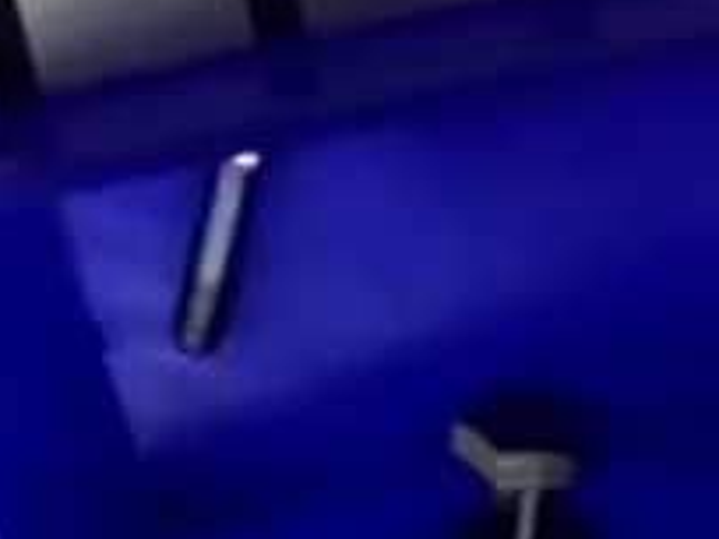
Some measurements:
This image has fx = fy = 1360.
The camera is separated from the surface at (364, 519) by 25 cm.
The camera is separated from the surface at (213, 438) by 26 cm.
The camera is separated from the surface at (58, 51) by 24 cm.
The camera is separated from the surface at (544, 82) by 16 cm.
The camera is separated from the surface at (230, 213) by 24 cm.
